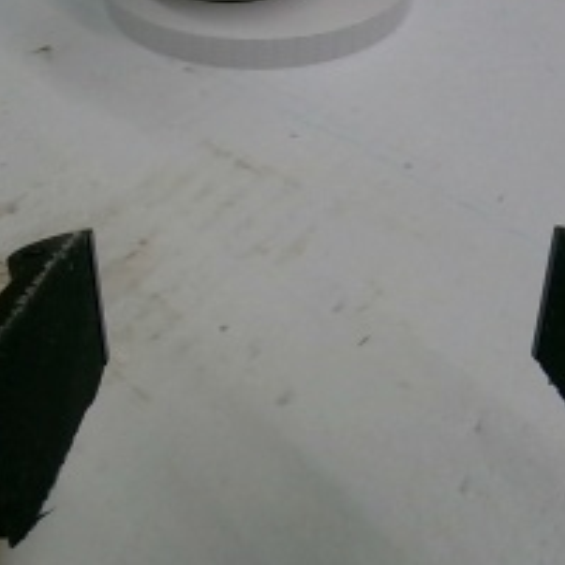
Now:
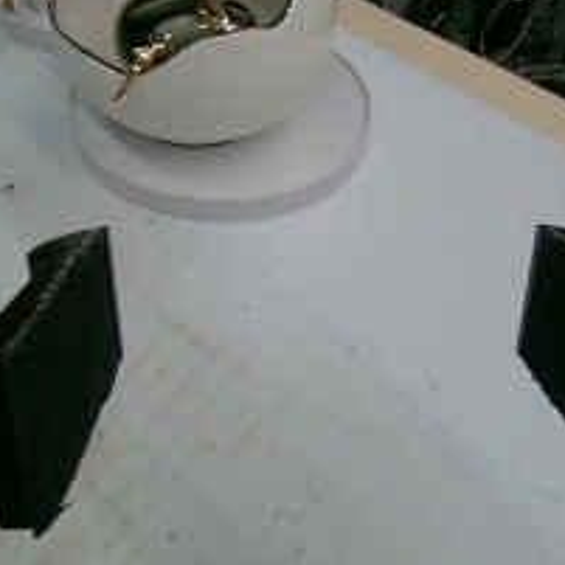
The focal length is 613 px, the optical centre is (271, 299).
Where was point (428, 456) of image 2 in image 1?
[500, 258]
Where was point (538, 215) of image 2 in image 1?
out of view
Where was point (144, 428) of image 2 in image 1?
[190, 236]
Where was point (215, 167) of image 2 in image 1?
[254, 13]
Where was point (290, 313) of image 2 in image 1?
[340, 139]
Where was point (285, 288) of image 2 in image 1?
[333, 119]
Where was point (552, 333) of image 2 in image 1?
on the gripper
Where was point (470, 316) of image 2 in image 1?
[534, 138]
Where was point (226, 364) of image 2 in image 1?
[274, 181]
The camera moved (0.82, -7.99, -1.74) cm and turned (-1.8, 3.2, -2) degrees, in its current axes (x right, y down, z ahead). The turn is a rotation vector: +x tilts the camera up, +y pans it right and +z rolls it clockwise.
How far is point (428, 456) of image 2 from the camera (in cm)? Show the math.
Match in image 1: (500, 258)
Lens distortion: small
Without the rotation = (500, 258) rotated by (1.8, -3.2, 2) degrees = (464, 247)
Disparity in y = 247 - 456 = -209 px
Pixels from centre = 247 - 299 = -52 px
Depth = (focal length × move down - pixels from centre × move ahead) / disparity = (613 × (-7.99) - (-52) × (-1.74)) / (-209) = (-4897.87 - 90.48) / (-209) = -4988.35 / (-209) = 23.9 cm
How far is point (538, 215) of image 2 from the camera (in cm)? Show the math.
Match in image 1: out of view, so can't triangulate
Depth by eye ≈ 32.0 cm
